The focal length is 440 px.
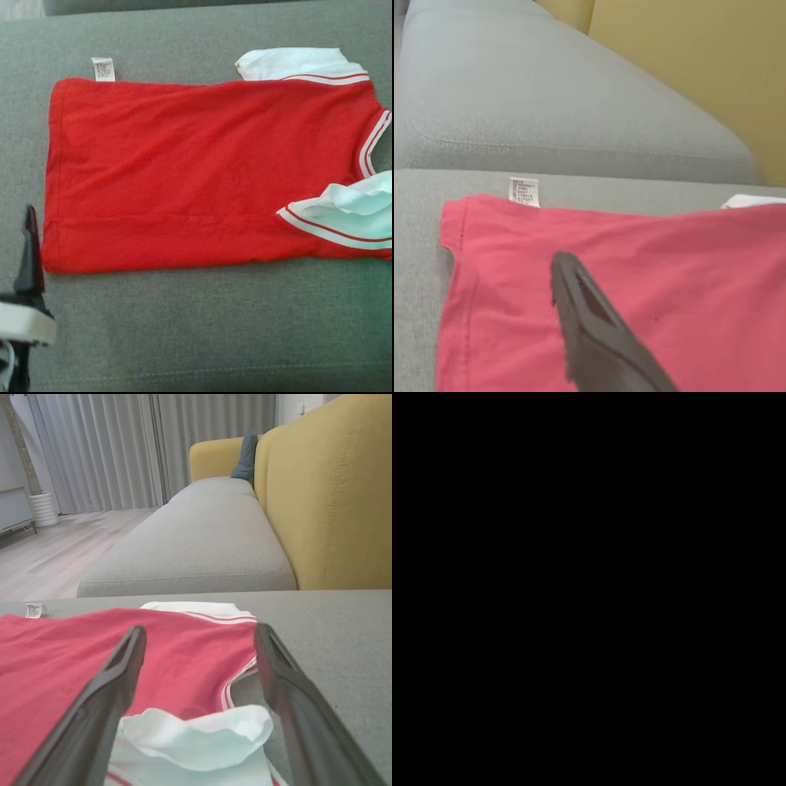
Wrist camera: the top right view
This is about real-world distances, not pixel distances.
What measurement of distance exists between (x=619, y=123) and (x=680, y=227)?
1.285 feet

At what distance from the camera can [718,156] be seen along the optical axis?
29.08 inches

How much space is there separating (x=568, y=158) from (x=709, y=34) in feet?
1.691

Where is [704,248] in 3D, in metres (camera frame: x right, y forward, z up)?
(0.076, 0.340, -0.038)

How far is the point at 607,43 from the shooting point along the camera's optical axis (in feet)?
4.812

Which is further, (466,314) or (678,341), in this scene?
(678,341)

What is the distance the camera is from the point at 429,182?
39.1 cm

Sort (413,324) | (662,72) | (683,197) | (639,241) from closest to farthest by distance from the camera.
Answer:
(413,324) < (639,241) < (683,197) < (662,72)

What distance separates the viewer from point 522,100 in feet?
2.264

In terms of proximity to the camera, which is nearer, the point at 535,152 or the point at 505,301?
the point at 505,301

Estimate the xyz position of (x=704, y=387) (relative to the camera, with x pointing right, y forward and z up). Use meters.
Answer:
(0.057, 0.243, -0.098)

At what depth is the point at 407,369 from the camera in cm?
20.4

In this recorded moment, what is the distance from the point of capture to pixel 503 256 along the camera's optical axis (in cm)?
28.6

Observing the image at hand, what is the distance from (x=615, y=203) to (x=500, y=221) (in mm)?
133

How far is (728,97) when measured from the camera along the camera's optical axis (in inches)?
36.05

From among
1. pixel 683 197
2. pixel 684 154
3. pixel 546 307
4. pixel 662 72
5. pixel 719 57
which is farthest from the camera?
pixel 662 72

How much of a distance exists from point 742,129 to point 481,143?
48.6 cm

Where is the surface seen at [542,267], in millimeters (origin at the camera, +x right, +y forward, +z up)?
(-30, 289, -46)

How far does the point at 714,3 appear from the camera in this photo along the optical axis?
3.276 feet

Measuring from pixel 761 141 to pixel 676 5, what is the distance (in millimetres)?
463

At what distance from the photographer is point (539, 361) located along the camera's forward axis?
0.225 meters

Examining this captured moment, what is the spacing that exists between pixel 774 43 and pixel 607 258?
2.148ft

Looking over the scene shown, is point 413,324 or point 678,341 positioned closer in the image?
point 413,324
